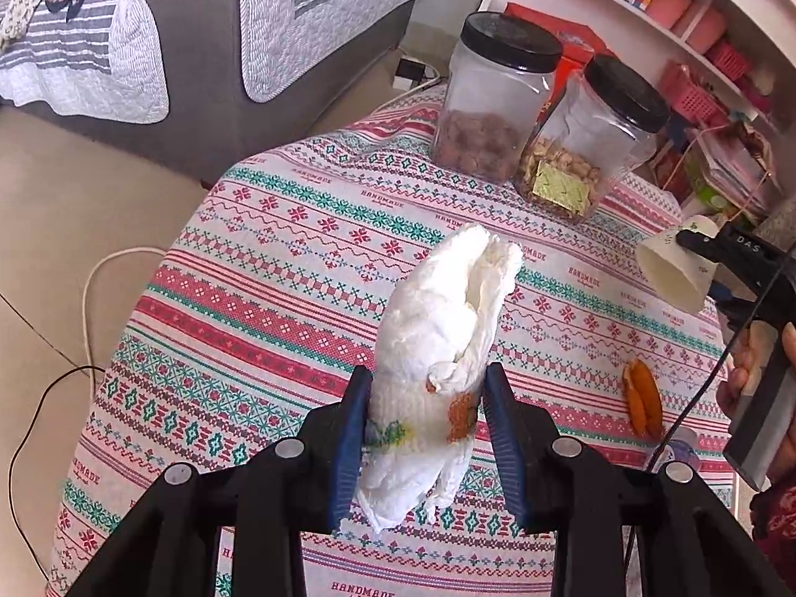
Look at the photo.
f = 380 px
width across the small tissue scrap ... 3.3 centimetres.
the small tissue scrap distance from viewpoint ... 10.8 centimetres.
